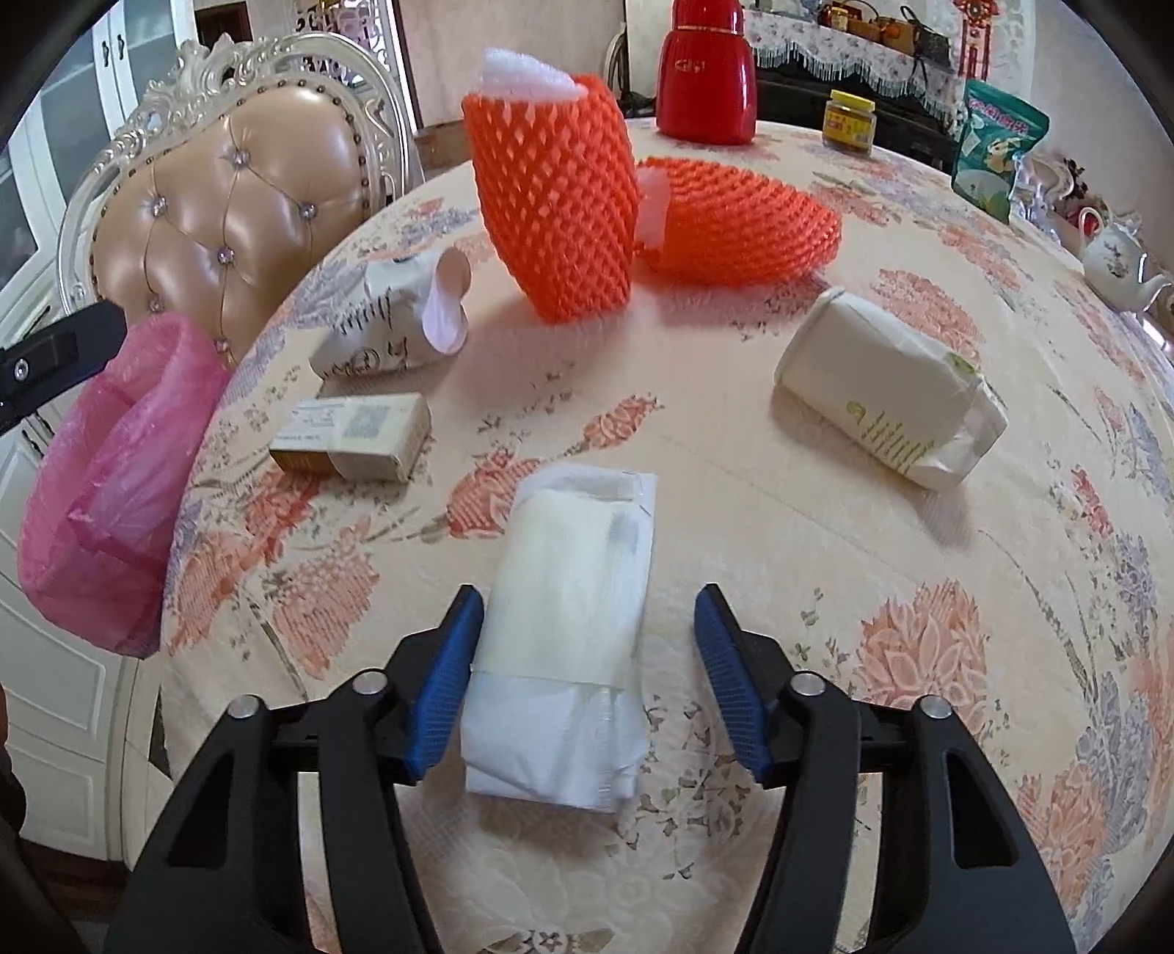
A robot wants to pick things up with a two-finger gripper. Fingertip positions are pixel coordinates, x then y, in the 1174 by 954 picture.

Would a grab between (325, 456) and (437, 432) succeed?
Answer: No

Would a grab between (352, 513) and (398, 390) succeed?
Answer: Yes

